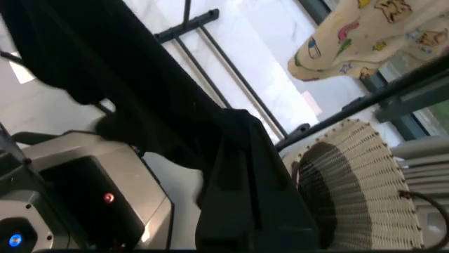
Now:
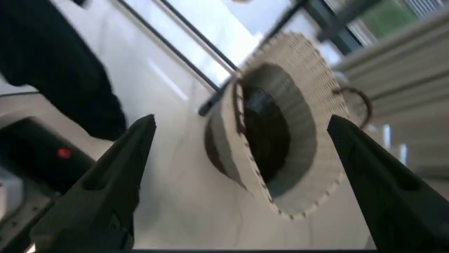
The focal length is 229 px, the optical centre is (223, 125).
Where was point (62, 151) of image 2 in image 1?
[107, 195]
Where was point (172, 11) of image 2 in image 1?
[236, 71]
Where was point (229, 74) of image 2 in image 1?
[279, 140]
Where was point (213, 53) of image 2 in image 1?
[266, 116]
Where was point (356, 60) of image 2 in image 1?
[423, 150]
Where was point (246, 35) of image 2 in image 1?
[302, 103]
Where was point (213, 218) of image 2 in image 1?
out of view
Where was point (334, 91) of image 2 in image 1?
[401, 193]
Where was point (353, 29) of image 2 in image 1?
[418, 115]
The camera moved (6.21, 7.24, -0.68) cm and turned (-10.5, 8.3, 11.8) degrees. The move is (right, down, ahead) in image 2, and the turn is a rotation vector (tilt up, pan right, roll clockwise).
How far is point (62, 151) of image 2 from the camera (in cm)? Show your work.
In image 1: (107, 195)
Lens distortion: small
With the camera's turn undone = (107, 195) rotated by (10.5, -8.3, -11.8) degrees = (83, 181)
Parallax in y = 181 − 151 = 30 px
Pixels from centre = 181 − 125 = 56 px
Depth = (focal length × move down − pixels from centre × move ahead) / parallax = (229 × 7.24 − 56 × (-0.68)) / 30 = (1657.96 − (-38.08)) / 30 = 1696.04 / 30 = 56.5 cm
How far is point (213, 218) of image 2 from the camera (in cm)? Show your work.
In image 1: out of view, so can't triangulate
Depth by eye ≈ 93.1 cm
